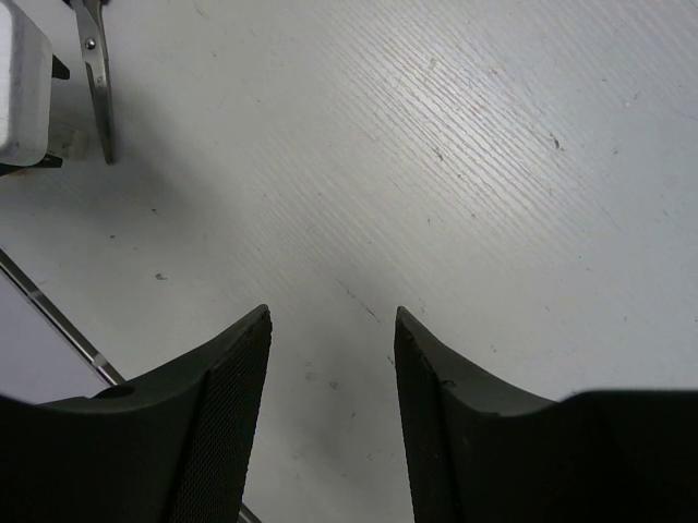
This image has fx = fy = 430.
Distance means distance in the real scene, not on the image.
Point (200, 488) and point (8, 242) sit about 0.297 meters from each other.
Compared with point (200, 488), point (516, 274) is farther from the lens by 0.159 meters.
Point (94, 109) lies at a distance from point (649, 325) of about 0.349 meters.
From the lens, point (158, 344) is about 0.280 meters away.
Along the camera's viewing axis, point (8, 242) is 0.287 meters out.
Of the two, point (119, 369) and point (649, 325), the farther is point (119, 369).
Looking through the camera, point (94, 109) is about 0.262 meters away.
